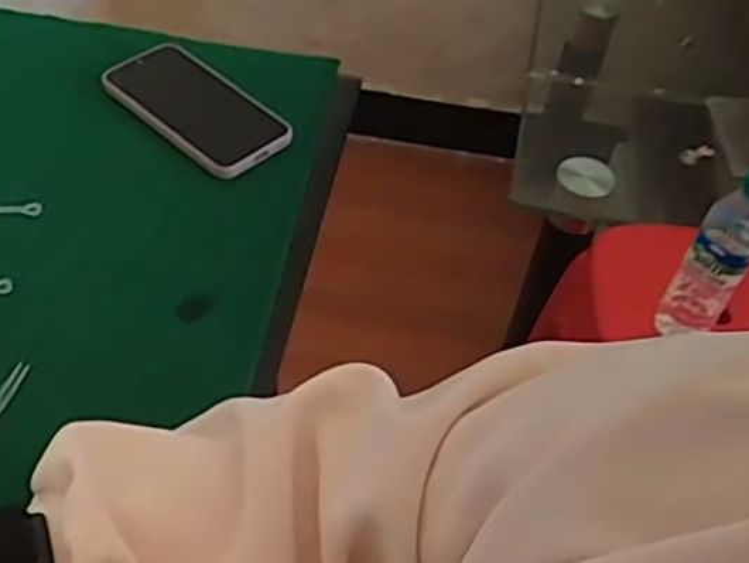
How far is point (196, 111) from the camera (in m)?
0.714
